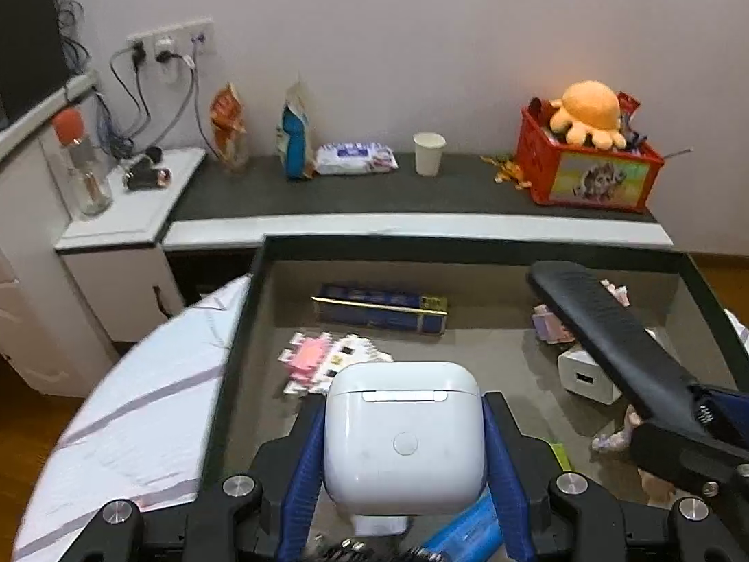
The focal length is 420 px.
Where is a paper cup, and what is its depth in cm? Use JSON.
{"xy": [427, 143], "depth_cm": 93.7}
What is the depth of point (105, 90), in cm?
82.7
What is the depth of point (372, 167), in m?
0.969
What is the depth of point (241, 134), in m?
0.917
